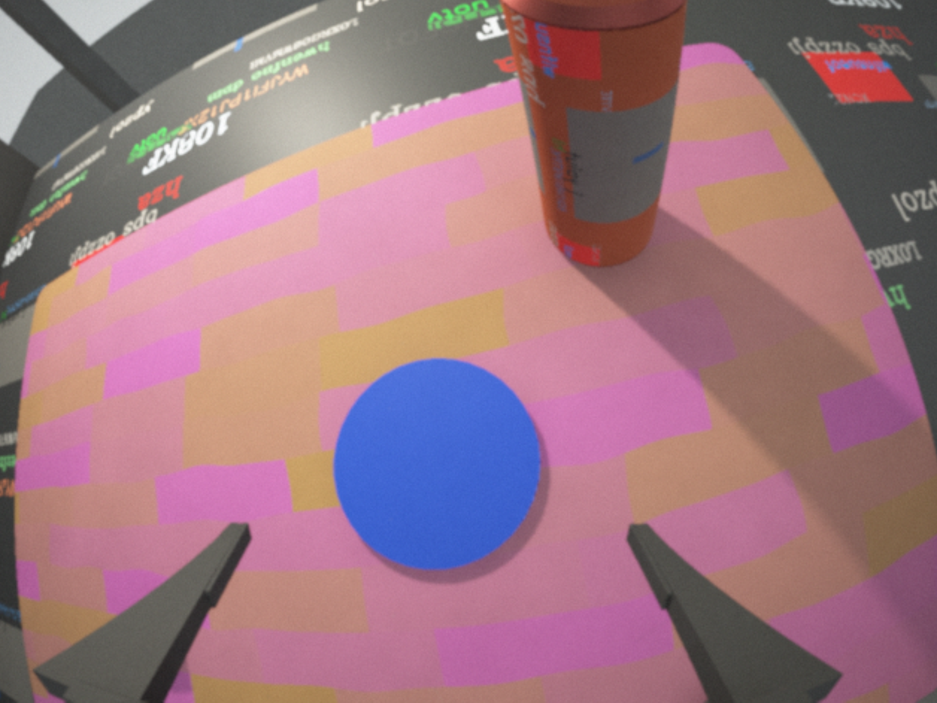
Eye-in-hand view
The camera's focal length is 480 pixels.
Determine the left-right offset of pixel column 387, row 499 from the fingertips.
left 0.022 m
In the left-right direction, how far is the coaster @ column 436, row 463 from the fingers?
left 0.001 m
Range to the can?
0.118 m
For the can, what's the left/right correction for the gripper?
right 0.044 m
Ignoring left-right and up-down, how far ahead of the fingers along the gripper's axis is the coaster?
0.074 m
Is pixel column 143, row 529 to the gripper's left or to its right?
left
